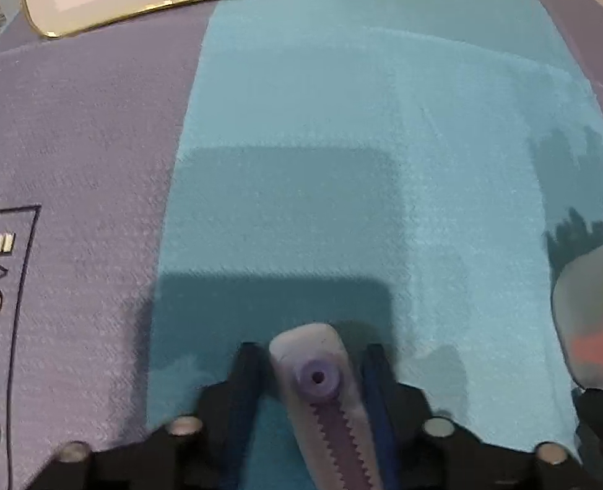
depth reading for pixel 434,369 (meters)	0.127
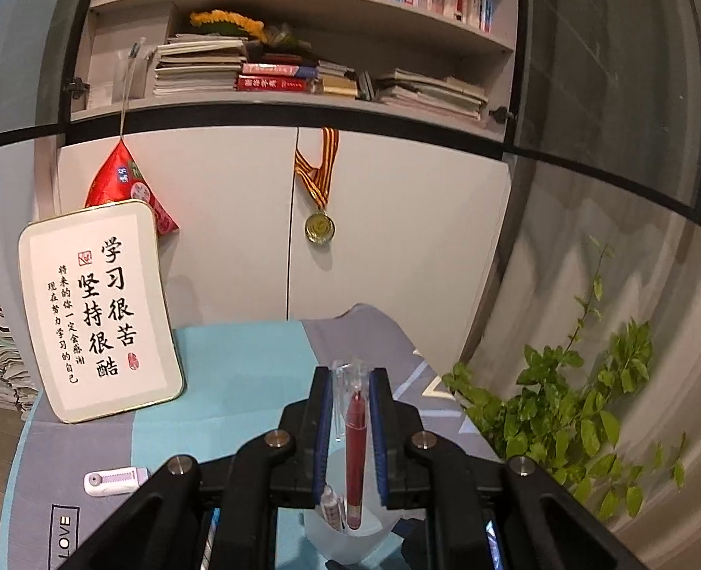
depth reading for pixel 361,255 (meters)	0.696
